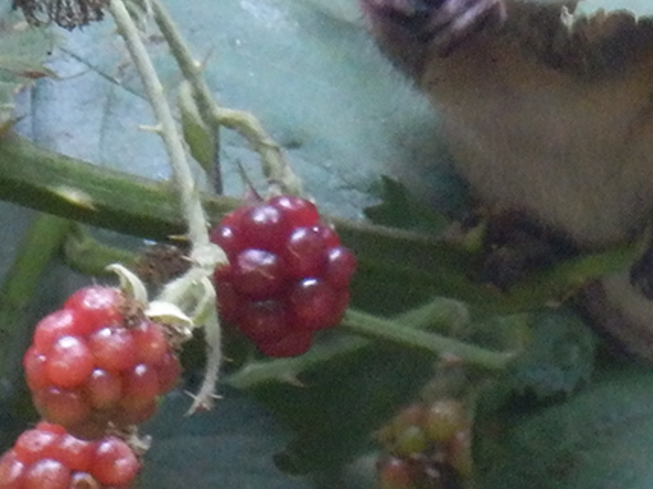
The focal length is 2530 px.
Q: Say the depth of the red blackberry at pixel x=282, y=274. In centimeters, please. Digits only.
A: 24.1
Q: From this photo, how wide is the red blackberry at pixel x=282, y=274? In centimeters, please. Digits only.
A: 1.3
